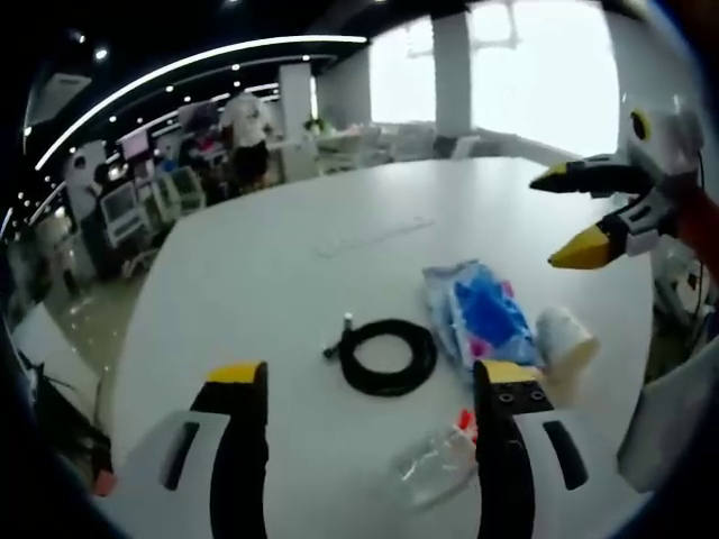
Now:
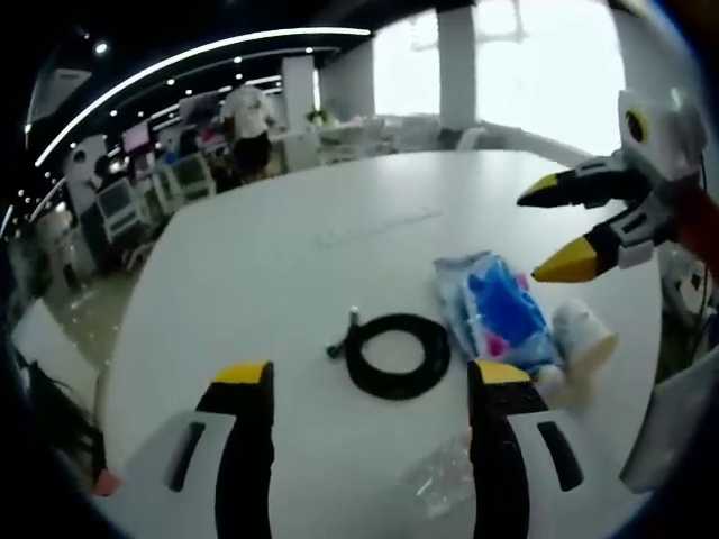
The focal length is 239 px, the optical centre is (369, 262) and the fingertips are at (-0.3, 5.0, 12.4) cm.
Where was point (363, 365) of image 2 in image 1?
[357, 367]
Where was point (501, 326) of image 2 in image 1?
[484, 330]
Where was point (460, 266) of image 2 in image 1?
[447, 275]
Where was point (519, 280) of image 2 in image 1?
[504, 286]
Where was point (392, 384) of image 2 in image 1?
[382, 384]
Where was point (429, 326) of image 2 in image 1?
[417, 330]
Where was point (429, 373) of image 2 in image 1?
[417, 373]
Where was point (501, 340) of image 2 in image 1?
[484, 343]
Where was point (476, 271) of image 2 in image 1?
[462, 279]
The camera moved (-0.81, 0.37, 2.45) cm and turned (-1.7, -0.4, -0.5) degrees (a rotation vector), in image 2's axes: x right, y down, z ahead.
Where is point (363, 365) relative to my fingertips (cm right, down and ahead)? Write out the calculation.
In image 1: (357, 367)
Lens distortion: small
With the camera's turn undone = (357, 367) rotated by (1.7, 0.4, 0.5) degrees = (358, 359)
Shift in y = 359 − 365 = -6 px, too small to triangulate
Estimated depth ≈ 22.0 cm
Right of the camera ≈ -0.5 cm
Down from the camera ≈ 10.2 cm
From the fingertips = (right, down, depth) − fingertips = (-0.5, 10.2, 22.0) − (-0.3, 5.0, 12.4) = (-0.2, 5.2, 9.6) cm
If I closed now, would that point be between the fingertips? no
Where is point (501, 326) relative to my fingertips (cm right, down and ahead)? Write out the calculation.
In image 1: (484, 330)
Lens distortion: too large to triangulate
Estimated depth ≈ 21.7 cm
Right of the camera ≈ 13.9 cm
Down from the camera ≈ 6.7 cm
From the fingertips = (right, down, depth) − fingertips = (13.9, 6.7, 21.7) − (-0.3, 5.0, 12.4) = (14.2, 1.7, 9.3) cm
If I closed now, would that point be between the fingertips? no
